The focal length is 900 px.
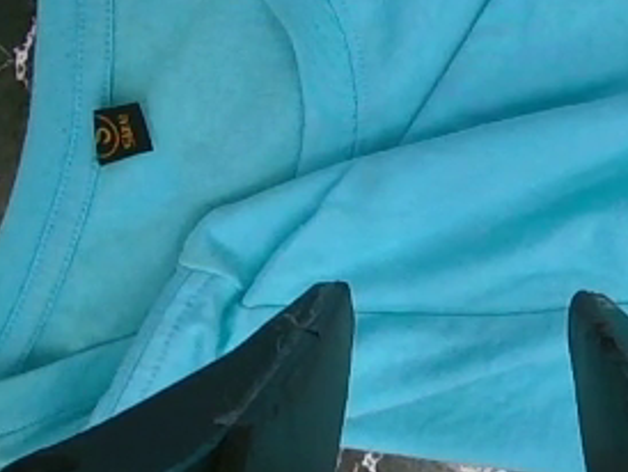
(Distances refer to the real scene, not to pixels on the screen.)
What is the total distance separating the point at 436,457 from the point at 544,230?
0.276 ft

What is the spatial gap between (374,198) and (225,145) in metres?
0.050

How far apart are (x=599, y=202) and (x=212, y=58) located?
0.129 metres

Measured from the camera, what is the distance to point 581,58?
0.883 feet

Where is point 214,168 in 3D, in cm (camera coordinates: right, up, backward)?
(-3.0, 2.1, -28.8)

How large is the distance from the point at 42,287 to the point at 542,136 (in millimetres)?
161

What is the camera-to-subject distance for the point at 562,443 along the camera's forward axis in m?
0.297

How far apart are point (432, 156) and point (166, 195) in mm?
83

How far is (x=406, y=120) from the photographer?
27.9cm

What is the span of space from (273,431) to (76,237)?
205mm

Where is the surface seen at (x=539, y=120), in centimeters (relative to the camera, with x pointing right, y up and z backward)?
(7.0, 3.6, -26.8)

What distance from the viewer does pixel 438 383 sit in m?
0.285

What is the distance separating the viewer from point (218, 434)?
0.087m

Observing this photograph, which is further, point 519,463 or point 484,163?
point 519,463

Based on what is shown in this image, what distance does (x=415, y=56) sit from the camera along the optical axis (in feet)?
0.904

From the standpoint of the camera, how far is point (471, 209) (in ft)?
0.907

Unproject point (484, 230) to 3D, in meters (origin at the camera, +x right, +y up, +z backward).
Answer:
(0.054, 0.002, -0.279)

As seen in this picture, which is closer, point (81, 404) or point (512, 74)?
point (512, 74)

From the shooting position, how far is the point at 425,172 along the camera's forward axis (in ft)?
0.893

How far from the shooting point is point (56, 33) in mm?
281
